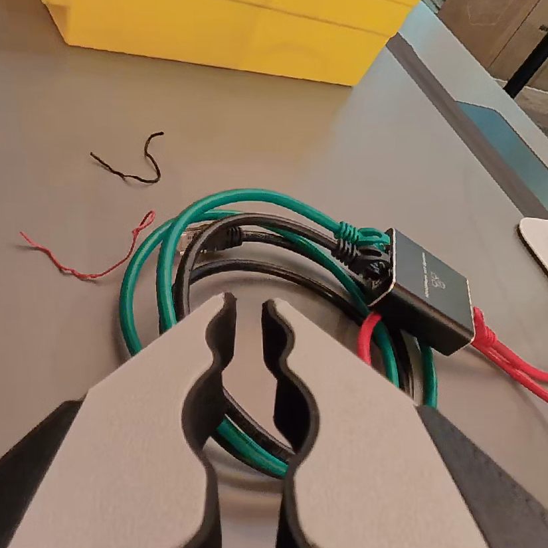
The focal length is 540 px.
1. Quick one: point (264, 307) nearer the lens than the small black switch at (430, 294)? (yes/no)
yes
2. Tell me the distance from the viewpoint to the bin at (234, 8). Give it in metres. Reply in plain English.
Seen from the camera, the bin at (234, 8) lies at a depth of 0.400 metres.
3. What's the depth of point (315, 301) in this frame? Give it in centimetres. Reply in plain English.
The z-distance from the camera to point (315, 301) is 30.3 centimetres.
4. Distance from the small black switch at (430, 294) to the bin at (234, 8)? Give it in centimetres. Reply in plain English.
The vector from the bin at (234, 8) to the small black switch at (430, 294) has a length of 24.7 centimetres.
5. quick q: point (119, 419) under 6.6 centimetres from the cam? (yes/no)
no
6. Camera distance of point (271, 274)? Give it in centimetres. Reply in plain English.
The camera sees point (271, 274) at a depth of 29.3 centimetres.
